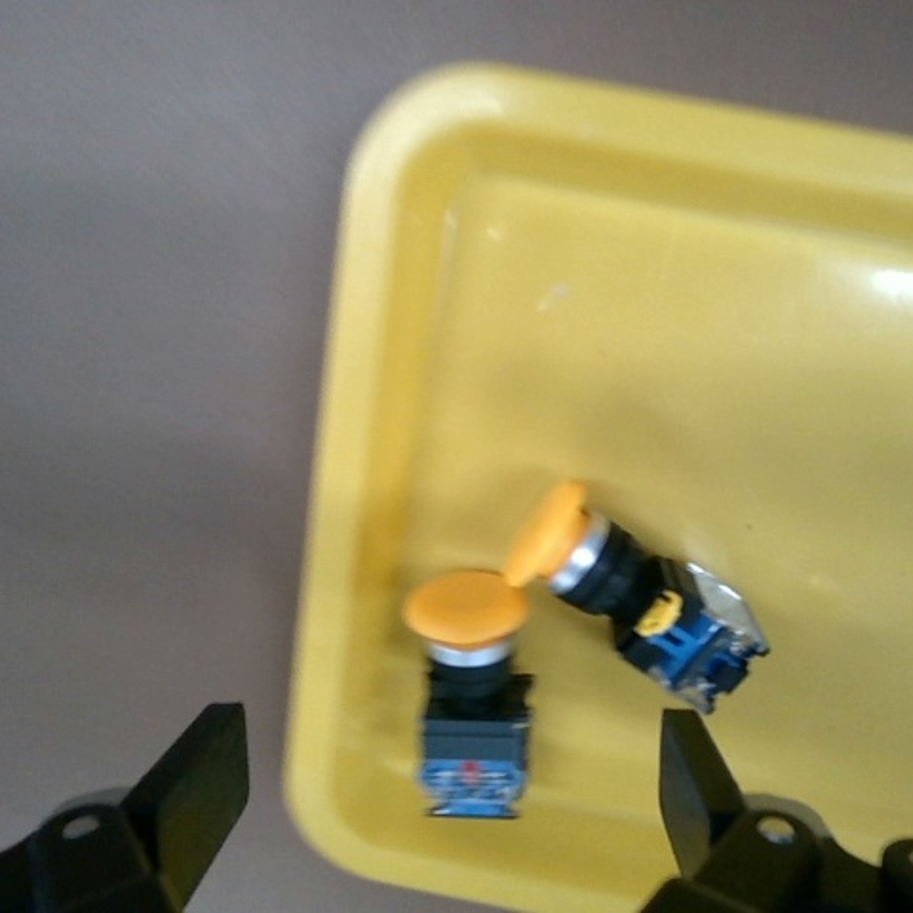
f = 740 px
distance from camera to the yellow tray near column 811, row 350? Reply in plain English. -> The yellow tray near column 811, row 350 appears at a camera distance of 9 inches.
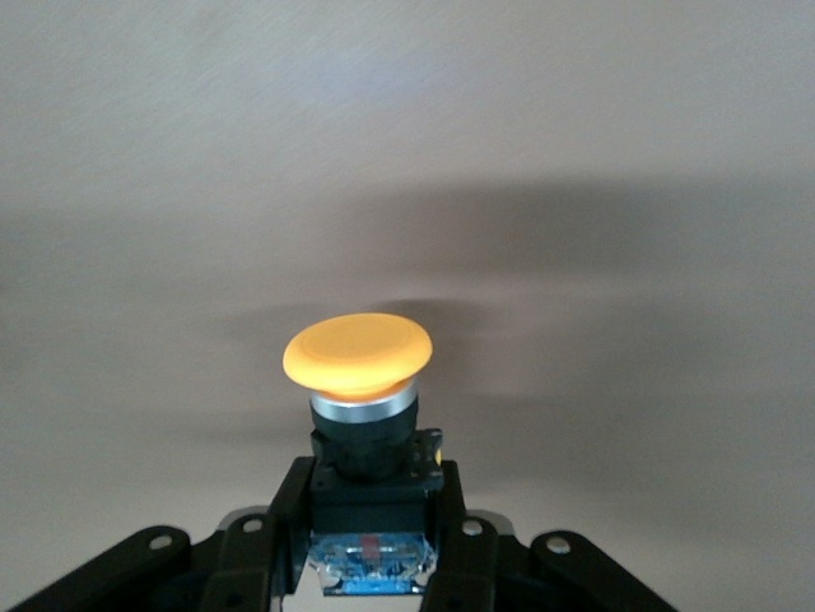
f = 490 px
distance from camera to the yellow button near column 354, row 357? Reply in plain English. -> The yellow button near column 354, row 357 appears at a camera distance of 5 inches.
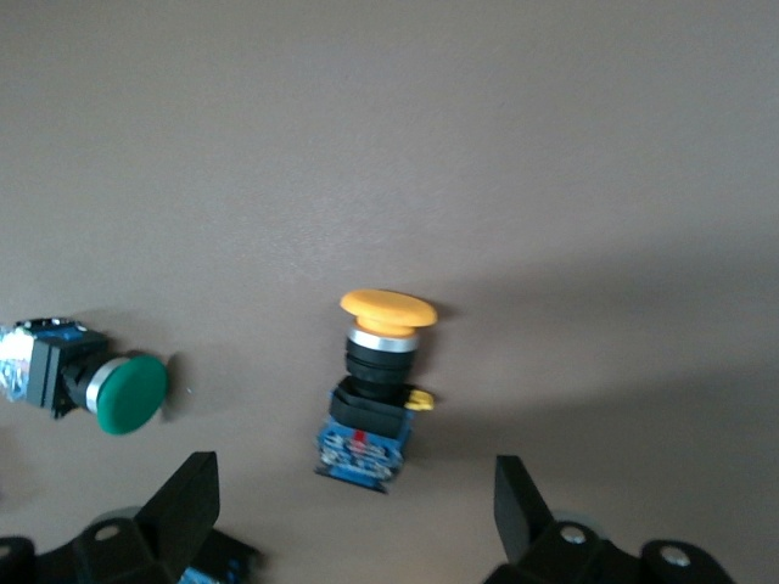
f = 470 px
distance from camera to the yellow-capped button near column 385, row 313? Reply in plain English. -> The yellow-capped button near column 385, row 313 appears at a camera distance of 7 inches.
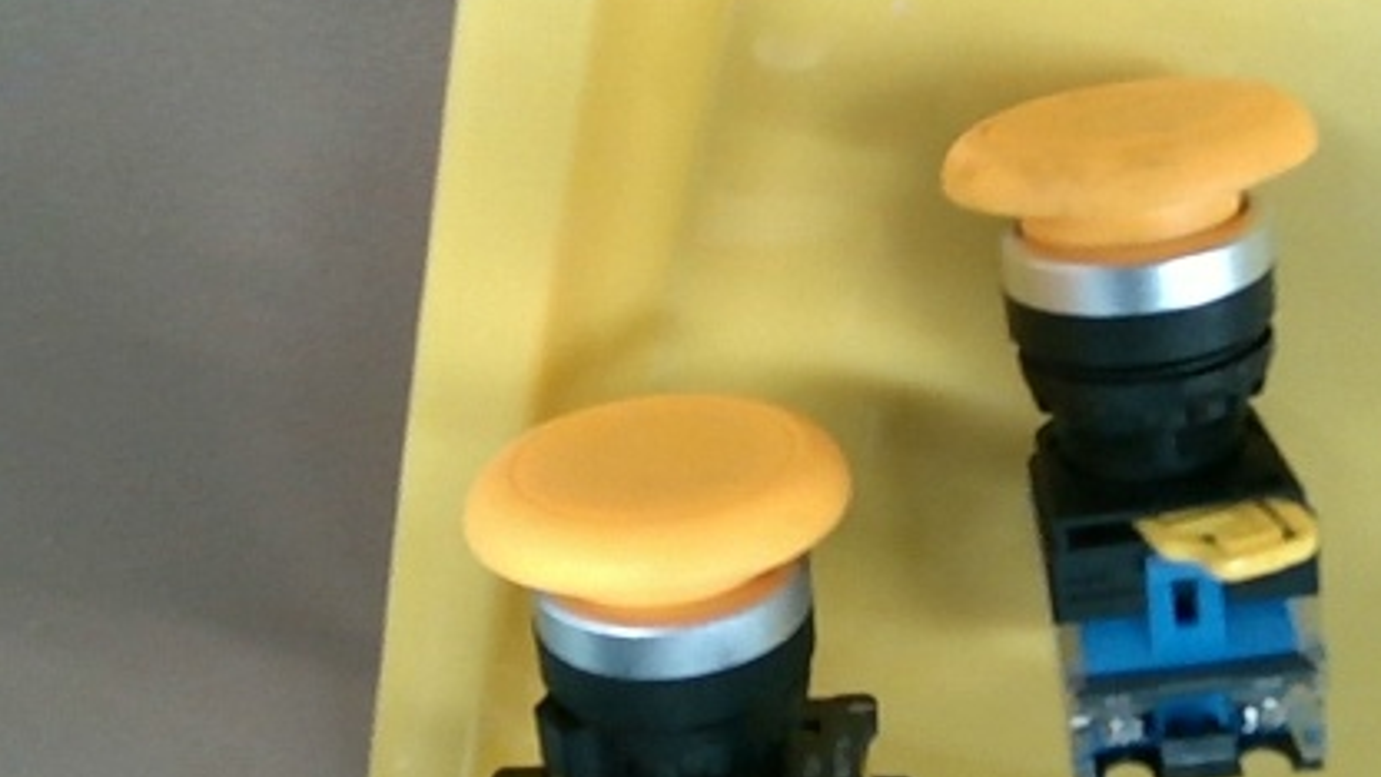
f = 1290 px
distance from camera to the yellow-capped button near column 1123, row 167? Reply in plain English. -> The yellow-capped button near column 1123, row 167 appears at a camera distance of 5 inches.
